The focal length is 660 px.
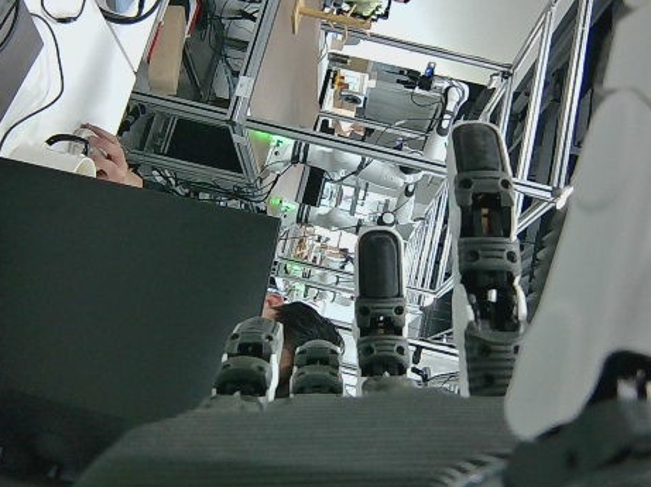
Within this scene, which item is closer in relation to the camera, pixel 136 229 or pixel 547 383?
pixel 547 383

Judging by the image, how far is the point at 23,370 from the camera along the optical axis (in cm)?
61.9

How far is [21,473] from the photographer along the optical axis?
1.842 feet

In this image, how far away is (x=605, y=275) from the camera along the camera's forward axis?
0.078 m

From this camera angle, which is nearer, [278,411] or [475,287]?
[278,411]

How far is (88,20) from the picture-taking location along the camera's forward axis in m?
1.012

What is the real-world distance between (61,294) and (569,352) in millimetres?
605

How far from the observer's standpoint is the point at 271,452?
3.43 inches

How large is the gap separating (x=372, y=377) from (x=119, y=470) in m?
0.136

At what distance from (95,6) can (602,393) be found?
1.095 meters

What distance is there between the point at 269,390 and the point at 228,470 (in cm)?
11.1

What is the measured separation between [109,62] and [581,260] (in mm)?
1154

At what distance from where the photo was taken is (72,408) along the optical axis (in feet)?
2.024

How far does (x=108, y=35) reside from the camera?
108.8 cm

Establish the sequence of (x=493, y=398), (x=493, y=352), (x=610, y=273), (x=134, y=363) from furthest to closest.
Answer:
1. (x=134, y=363)
2. (x=493, y=352)
3. (x=493, y=398)
4. (x=610, y=273)

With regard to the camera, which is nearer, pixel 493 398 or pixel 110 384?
pixel 493 398

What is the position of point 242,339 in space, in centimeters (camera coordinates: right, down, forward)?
(-2.6, 3.0, 20.6)

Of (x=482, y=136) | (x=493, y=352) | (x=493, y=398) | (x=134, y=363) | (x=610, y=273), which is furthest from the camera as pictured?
(x=134, y=363)

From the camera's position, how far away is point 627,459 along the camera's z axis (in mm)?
69

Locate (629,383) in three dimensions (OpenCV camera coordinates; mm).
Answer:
(36, 16, 76)

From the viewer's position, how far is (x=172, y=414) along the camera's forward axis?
613mm

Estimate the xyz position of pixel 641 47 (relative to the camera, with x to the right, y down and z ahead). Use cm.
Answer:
(4.1, -2.5, 8.3)

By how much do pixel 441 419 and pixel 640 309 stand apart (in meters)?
0.034
